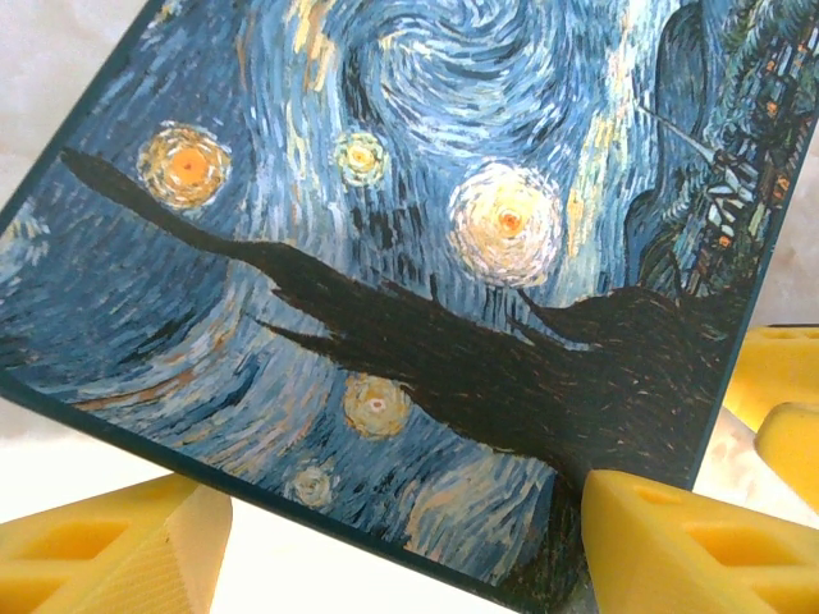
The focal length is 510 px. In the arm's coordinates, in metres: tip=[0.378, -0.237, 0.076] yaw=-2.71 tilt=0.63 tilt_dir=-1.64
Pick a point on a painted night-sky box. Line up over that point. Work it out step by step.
Painted night-sky box: pixel (388, 267)
Spot straight below the gripper: (405, 494)
Error right in the picture ~ -0.008 m
Error up in the picture ~ 0.041 m
Picture right, in the arm's axes = (cos(yaw), sin(yaw)) = (cos(-2.71), sin(-2.71)) = (-0.908, -0.418)
Picture up, in the arm's axes = (-sin(yaw), cos(yaw)) = (0.418, -0.908)
Move = error right * picture right + error up * picture up = -0.008 * (-0.908, -0.418) + 0.041 * (0.418, -0.908) = (0.024, -0.034) m
New position = tip + move = (0.378, -0.237) + (0.024, -0.034) = (0.402, -0.271) m
Length of the move = sqrt(0.024**2 + (-0.034)**2) = 0.042 m
Lined up before the move (within 0.02 m)? 0.042 >= 0.02, so no
